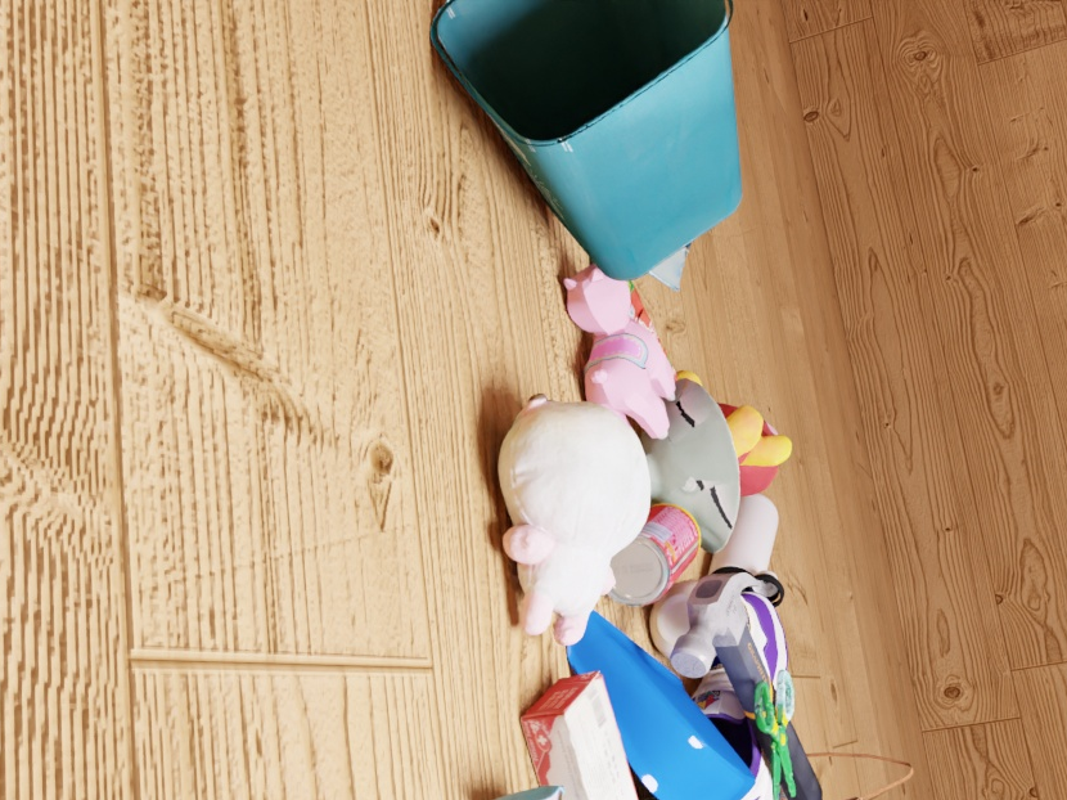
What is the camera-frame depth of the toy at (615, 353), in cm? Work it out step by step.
Edge pixels: (616, 279), (648, 437)
Actual size parallel to the image plane ≈ 14.8 cm
Size in the image = √((648 − 616)² + (437 − 279)²) = 161 px
Focal length ≈ 1180 px
Depth = focal length × actual size / size in the image = 1180 × 14.8 / 161 = 108.5 cm
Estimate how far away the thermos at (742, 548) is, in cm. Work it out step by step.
Edge pixels: (767, 496), (767, 598)
Actual size parallel to the image plane ≈ 11.9 cm
Size in the image = 598 − 496 = 102 px
Depth = focal length × actual size / size in the image = 1180 × 11.9 / 102 = 137.7 cm
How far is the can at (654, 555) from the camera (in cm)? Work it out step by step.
Edge pixels: (687, 513), (620, 604)
Actual size parallel to the image plane ≈ 10.2 cm
Size in the image = √((687 − 620)² + (604 − 513)²) = 113 px
Depth = focal length × actual size / size in the image = 1180 × 10.2 / 113 = 106.5 cm
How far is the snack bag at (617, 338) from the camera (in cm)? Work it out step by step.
Edge pixels: (631, 285), (601, 368)
Actual size parallel to the image plane ≈ 9.1 cm
Size in the image = √((631 − 601)² + (368 − 285)²) = 88 px
Depth = focal length × actual size / size in the image = 1180 × 9.1 / 88 = 122.0 cm
